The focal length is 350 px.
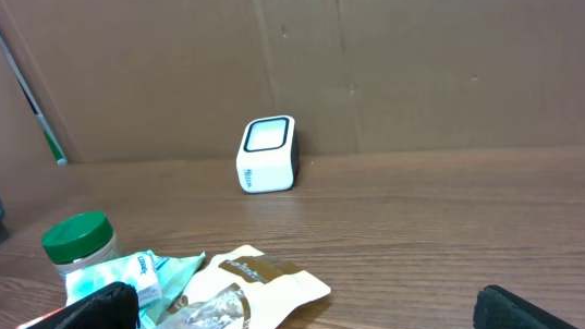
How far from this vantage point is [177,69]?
719mm

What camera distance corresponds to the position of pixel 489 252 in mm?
350

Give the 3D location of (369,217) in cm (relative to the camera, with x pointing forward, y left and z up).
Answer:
(45.2, -10.0, -6.8)

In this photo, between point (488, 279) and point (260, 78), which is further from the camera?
point (260, 78)

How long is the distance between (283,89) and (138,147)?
0.413 metres

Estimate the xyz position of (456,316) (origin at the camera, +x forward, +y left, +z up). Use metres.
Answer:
(0.289, -0.140, -0.129)

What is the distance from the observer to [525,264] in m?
0.325

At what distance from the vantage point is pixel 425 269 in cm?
34.6

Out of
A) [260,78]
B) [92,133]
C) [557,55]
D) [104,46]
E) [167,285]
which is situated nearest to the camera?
[167,285]

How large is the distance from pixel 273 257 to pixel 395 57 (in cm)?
36.6

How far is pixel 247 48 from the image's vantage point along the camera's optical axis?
0.643m

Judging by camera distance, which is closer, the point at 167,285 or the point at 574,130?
the point at 167,285

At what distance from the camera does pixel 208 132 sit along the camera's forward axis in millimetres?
758

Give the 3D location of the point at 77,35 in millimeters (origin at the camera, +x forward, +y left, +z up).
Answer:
(773, 455, 274)

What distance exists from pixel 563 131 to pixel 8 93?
120.1 centimetres

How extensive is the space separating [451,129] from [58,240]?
0.563 metres

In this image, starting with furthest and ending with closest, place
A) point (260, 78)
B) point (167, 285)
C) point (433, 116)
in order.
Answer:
1. point (260, 78)
2. point (433, 116)
3. point (167, 285)

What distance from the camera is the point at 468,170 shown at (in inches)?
20.04

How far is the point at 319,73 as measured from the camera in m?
0.615

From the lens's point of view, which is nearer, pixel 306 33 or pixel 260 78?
pixel 306 33

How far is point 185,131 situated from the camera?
780mm

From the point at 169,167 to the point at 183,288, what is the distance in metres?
0.451

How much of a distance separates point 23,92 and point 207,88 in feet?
1.824
